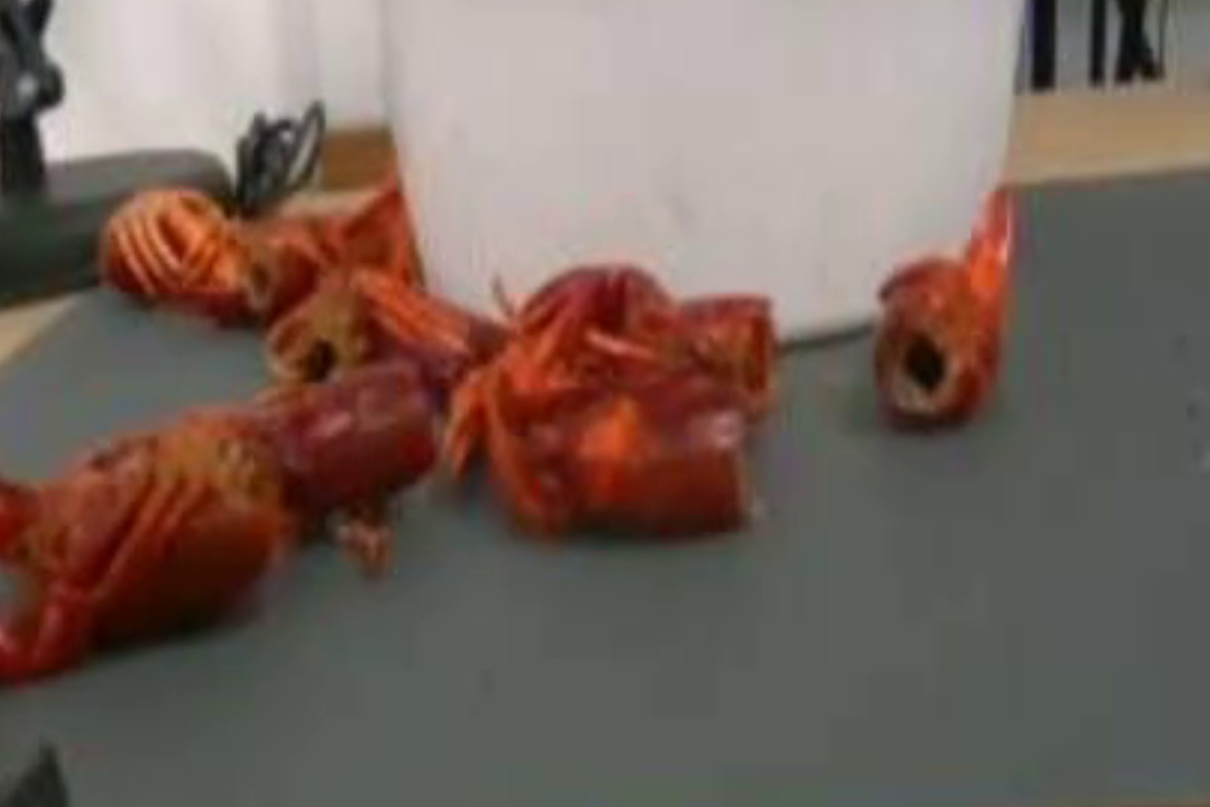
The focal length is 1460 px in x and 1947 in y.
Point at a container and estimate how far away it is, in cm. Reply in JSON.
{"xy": [715, 85], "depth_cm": 38.1}
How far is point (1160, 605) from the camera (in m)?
0.26
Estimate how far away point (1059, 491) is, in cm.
30.4
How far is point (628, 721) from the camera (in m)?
0.24
